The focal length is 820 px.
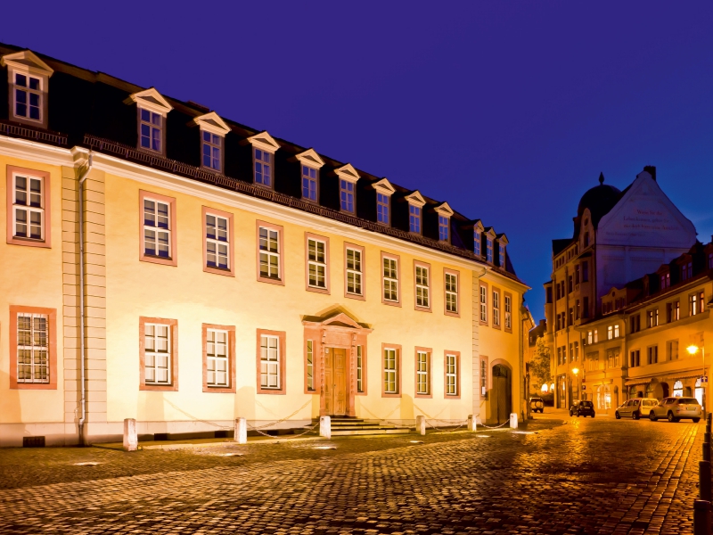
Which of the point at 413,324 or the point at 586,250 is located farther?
the point at 586,250

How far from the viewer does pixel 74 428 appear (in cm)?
2056

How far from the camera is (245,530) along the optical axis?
342 inches

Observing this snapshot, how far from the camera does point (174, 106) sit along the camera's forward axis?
80.0 ft

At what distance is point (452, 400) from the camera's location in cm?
3475

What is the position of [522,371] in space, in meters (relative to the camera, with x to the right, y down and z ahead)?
(8.74, 5.46, 43.00)

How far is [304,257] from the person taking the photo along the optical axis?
2773 centimetres

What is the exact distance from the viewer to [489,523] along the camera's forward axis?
9211 millimetres

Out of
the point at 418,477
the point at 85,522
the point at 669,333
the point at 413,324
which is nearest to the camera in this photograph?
the point at 85,522

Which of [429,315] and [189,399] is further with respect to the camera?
[429,315]

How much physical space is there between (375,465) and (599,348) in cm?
6479

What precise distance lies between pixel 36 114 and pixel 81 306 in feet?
16.5

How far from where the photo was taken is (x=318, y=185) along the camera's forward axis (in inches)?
1142

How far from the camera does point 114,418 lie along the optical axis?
2123 cm

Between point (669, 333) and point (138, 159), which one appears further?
point (669, 333)

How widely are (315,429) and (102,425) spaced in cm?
800

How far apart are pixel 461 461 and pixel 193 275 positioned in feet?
33.9

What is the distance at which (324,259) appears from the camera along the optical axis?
28688mm

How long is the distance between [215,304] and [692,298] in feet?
137

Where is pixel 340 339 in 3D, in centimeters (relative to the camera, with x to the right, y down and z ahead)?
(-58, 254, 2891)

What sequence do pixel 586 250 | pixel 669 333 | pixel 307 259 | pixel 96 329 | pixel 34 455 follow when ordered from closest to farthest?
pixel 34 455 → pixel 96 329 → pixel 307 259 → pixel 669 333 → pixel 586 250

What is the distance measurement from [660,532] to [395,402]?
2294 centimetres

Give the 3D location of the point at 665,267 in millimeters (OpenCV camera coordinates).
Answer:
(24034, 35, 63656)
